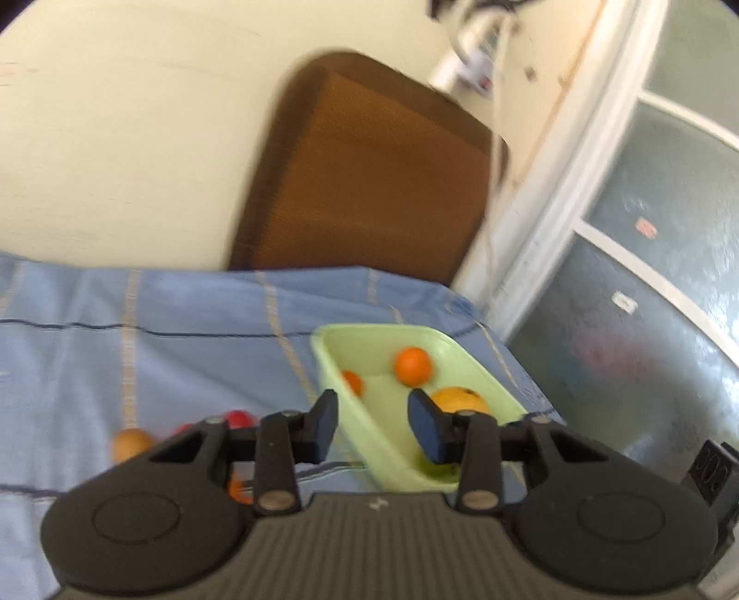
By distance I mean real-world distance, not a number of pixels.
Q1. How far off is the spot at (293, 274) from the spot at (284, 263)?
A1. The distance is about 1.9 cm.

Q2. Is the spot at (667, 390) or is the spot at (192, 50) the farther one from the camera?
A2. The spot at (667, 390) is deeper.

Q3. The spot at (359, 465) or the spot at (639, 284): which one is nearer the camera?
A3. That would be the spot at (359, 465).

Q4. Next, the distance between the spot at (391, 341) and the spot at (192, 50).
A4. I'd say 36.1 cm.

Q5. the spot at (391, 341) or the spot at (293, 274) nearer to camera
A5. The spot at (391, 341) is in front.

